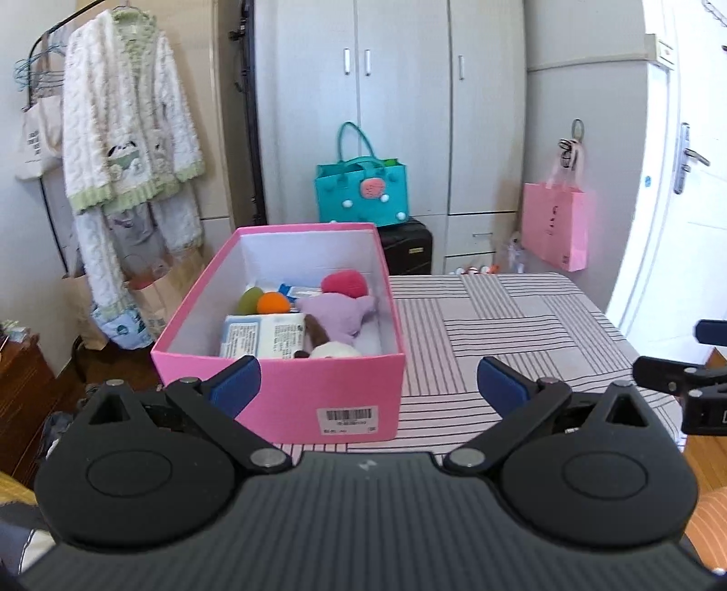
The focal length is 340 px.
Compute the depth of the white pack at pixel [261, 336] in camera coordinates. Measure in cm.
It's 35.4 centimeters away.
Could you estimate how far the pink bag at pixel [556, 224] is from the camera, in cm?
It's 100.6 centimeters away.
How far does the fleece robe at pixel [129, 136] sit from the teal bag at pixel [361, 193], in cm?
Close to 73.7 centimeters.
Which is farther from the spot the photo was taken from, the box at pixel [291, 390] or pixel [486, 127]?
Pixel [486, 127] is further away.
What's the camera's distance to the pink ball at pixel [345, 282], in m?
It's about 0.452 meters away.
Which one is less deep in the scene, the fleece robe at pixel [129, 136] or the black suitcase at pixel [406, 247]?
The fleece robe is the nearer one.
